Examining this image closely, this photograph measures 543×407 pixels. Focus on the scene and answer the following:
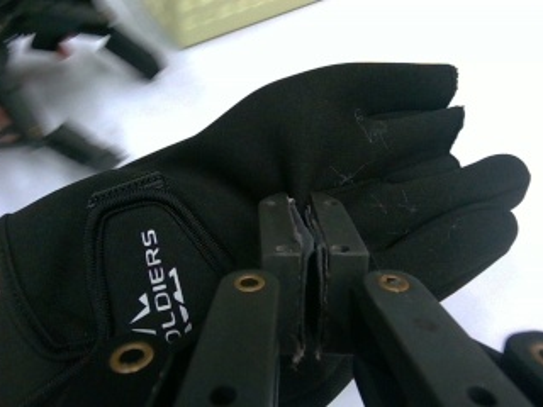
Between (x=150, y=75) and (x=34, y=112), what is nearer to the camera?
(x=34, y=112)

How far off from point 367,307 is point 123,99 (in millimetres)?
252

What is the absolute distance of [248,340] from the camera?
5.8 centimetres

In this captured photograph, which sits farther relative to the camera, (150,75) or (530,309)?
(150,75)

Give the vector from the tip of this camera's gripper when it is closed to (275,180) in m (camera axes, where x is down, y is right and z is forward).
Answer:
(-0.017, -0.005, 0.021)

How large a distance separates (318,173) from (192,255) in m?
0.06

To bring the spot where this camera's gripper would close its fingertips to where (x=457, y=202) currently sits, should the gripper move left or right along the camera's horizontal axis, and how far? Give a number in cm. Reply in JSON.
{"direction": "right", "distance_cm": 7.3}

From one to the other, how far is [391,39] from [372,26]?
2.1 cm

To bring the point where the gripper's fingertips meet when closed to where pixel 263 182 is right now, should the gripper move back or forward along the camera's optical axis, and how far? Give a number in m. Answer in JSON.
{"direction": "forward", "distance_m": 0.020}

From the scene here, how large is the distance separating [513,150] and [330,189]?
185 millimetres

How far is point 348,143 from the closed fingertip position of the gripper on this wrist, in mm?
53

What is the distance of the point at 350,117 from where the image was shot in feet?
0.49

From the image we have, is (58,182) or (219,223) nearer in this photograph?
(219,223)

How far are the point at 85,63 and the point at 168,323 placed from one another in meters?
0.26

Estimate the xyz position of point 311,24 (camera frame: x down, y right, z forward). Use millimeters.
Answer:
(-152, 34, 313)

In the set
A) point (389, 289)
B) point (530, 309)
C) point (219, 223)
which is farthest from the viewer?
point (530, 309)

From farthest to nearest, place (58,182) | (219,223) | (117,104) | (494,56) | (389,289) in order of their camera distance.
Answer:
(494,56)
(117,104)
(58,182)
(219,223)
(389,289)

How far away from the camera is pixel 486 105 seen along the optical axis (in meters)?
0.28

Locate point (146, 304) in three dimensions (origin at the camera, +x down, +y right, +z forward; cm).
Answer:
(2.9, -3.6, 10.6)

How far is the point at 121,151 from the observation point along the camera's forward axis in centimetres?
24.4

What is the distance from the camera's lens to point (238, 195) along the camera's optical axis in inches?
5.28

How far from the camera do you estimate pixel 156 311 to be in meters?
0.10

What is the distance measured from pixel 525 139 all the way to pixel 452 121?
5.39 inches

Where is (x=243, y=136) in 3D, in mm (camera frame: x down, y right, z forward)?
(-24, -10, 131)

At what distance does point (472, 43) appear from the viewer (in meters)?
0.31

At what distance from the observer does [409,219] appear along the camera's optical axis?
0.489ft

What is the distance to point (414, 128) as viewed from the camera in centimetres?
16.0
